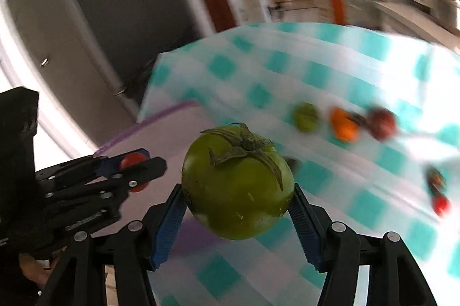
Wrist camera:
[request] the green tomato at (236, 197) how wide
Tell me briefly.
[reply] Close to 6.1 cm.
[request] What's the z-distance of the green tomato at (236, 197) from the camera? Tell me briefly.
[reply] Somewhere near 8.6 cm.
